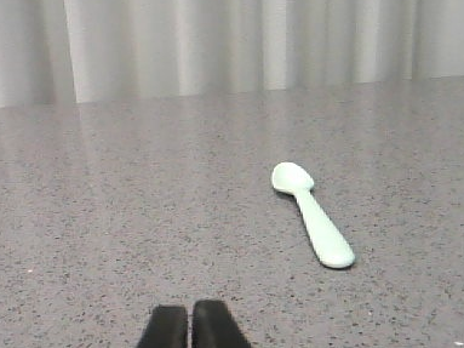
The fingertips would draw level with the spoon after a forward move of 35.1 centimeters.
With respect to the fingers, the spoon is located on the right.
